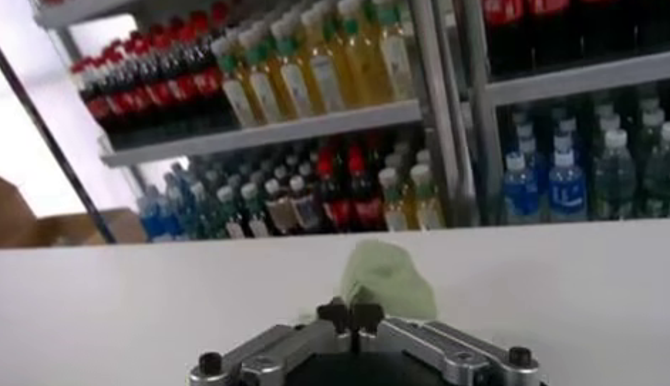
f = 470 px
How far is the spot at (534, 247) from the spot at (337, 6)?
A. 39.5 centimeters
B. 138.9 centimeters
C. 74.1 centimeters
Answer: C.
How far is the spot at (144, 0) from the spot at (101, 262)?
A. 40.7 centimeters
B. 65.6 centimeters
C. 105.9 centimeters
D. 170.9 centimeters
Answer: C.
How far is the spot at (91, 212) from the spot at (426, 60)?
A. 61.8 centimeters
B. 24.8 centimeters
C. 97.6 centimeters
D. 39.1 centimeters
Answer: C.
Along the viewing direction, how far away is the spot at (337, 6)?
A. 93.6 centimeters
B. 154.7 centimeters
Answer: A.
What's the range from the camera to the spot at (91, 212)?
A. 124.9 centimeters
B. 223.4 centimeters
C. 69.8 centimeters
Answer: A.
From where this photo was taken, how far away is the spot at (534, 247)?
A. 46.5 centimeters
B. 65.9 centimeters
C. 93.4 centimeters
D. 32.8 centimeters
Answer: D.
